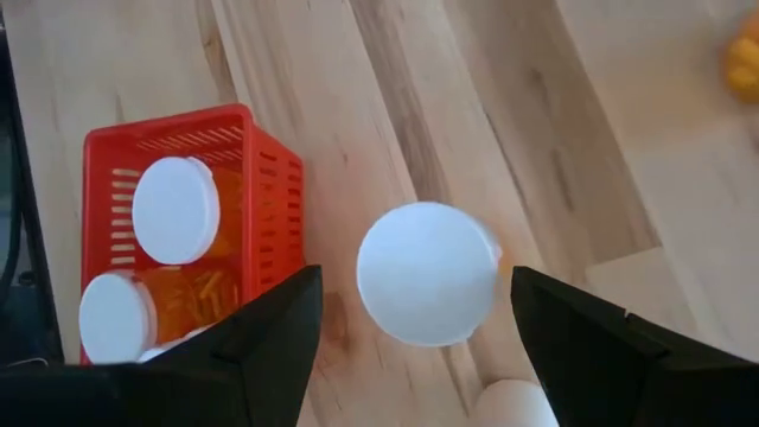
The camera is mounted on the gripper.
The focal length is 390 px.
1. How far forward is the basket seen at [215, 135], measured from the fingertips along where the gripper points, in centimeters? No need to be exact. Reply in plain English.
For the fingertips to be even with the basket seen at [215, 135], the arm must advance 9 cm.
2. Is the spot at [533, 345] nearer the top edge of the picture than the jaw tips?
No.
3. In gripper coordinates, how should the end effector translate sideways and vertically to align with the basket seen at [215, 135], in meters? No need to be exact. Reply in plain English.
The in-plane displacement from the gripper axis to the basket seen at [215, 135] amounts to 0.09 m to the left and 0.03 m up.
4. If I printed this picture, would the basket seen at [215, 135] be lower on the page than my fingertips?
No.
